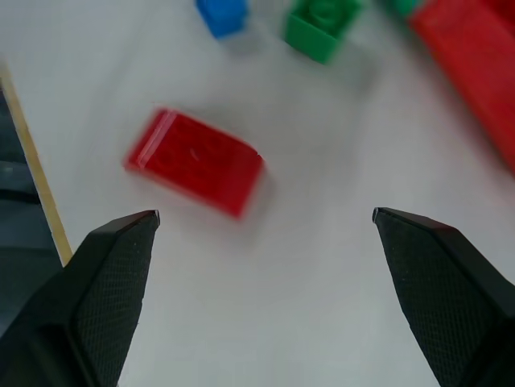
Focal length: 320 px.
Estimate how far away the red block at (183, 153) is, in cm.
15.9
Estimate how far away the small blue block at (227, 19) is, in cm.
18.7
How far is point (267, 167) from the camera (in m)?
0.168
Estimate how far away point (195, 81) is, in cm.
18.3
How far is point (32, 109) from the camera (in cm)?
17.3
